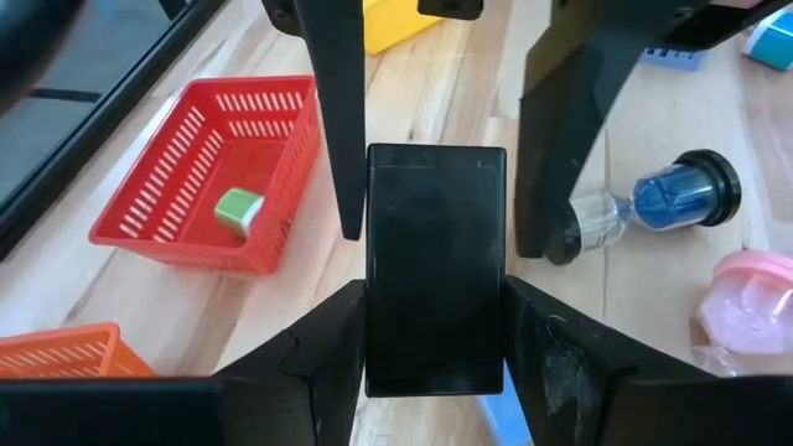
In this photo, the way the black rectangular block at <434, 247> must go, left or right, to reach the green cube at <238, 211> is left.
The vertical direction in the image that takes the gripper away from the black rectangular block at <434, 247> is down.
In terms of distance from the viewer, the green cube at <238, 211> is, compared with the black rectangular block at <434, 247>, farther.
